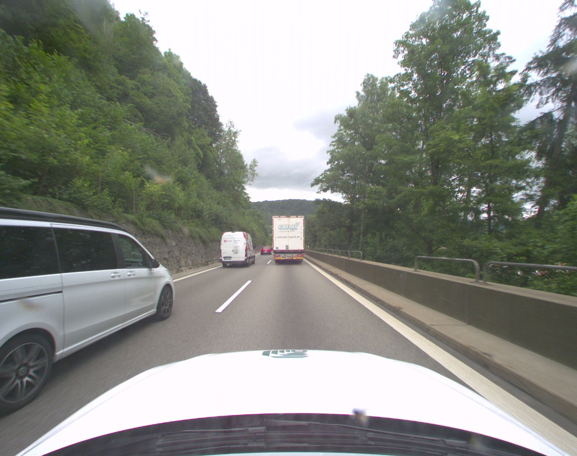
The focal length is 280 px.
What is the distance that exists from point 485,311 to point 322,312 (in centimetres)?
300

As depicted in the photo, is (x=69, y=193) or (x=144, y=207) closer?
(x=69, y=193)

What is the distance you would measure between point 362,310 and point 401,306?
2.76 ft

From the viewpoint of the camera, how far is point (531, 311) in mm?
3597

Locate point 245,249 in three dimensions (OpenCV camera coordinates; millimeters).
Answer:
(-2957, 1477, 18789)

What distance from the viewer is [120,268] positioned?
418cm

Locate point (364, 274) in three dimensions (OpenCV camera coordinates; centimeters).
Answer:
(303, 186, 1111)

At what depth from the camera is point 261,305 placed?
6.98 meters

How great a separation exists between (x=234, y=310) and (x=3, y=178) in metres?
6.78

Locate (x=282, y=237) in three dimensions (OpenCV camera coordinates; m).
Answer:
(-0.55, 0.72, 21.62)

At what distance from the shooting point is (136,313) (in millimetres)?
4479

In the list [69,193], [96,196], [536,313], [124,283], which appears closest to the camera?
[536,313]

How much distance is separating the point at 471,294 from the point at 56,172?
11482 millimetres

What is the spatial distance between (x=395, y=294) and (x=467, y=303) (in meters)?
2.86

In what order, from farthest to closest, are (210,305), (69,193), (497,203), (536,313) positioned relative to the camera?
1. (497,203)
2. (69,193)
3. (210,305)
4. (536,313)

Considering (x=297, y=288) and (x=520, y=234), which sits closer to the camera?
(x=297, y=288)

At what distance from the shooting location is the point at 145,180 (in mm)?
17107

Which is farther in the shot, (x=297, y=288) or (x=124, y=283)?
(x=297, y=288)

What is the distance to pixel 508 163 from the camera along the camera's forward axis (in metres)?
12.1

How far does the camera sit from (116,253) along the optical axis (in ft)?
14.2

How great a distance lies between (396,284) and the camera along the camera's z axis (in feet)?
25.8

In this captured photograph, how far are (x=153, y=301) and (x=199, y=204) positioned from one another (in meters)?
19.0

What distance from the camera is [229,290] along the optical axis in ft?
30.2
